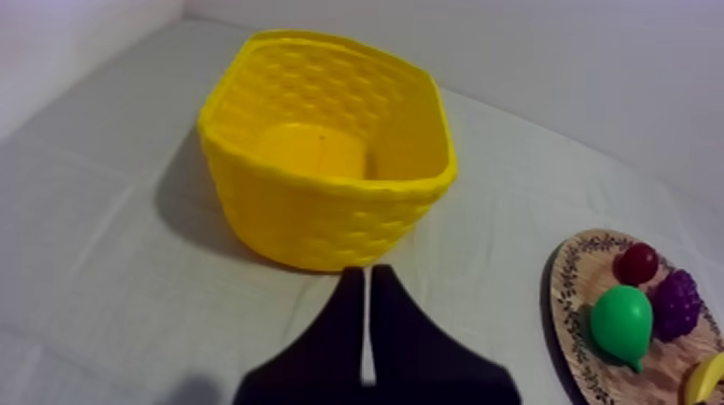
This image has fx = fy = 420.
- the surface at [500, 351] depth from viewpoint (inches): 13
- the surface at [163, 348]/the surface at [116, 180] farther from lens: surface at [116, 180]
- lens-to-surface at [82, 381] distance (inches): 9
